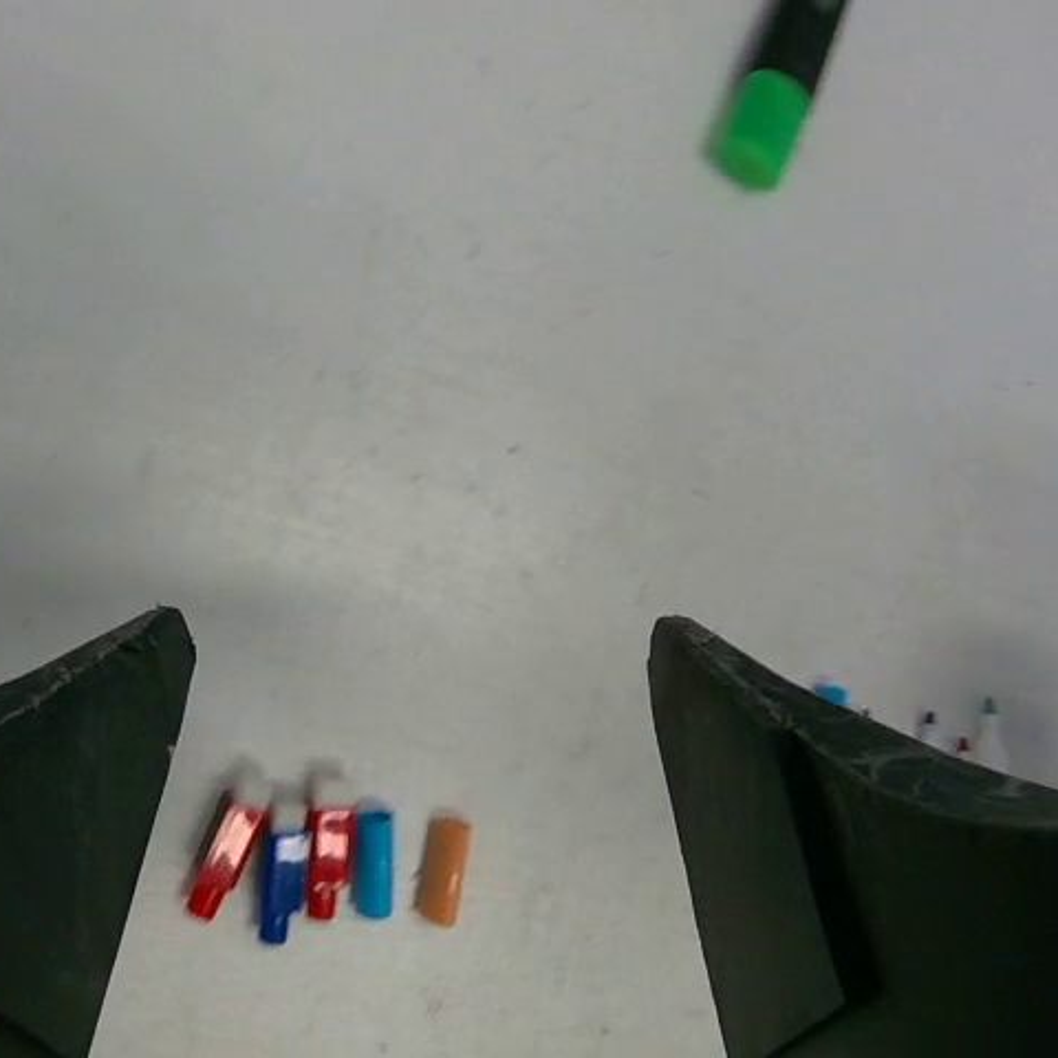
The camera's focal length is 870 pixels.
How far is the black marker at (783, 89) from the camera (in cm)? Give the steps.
Physical size ≈ 2.5 cm
Opposite edges: (746, 75), (812, 100)
Apparent size = √((812 − 746)² + (100 − 75)²) = 71 px
Depth = focal length × physical size / apparent size = 870 × 2.5 / 71 = 30.6 cm
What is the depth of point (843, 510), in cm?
32.9
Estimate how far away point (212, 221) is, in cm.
24.5
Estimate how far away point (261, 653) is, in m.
0.25
